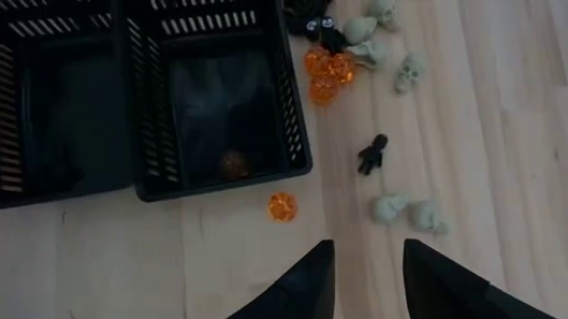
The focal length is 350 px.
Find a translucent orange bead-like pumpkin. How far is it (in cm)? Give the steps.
Pixel: (281, 202)
Edge pixels: (282, 192), (282, 221)
Size in pixels = 221 - 192 = 29 px
Real size ~ 2.2 cm
Depth = focal length * real size / size in pixels = 350 * 2.2 / 29 = 26.6 cm
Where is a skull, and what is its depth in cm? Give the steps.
Pixel: (412, 69)
Edge pixels: (398, 90), (420, 57)
Size in pixels = sqrt((420 - 398)**2 + (90 - 57)**2) = 40 px
Real size ~ 3.2 cm
Depth = focal length * real size / size in pixels = 350 * 3.2 / 40 = 28.0 cm
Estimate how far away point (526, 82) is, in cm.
32.1
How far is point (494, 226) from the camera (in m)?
0.298
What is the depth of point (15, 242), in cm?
25.4
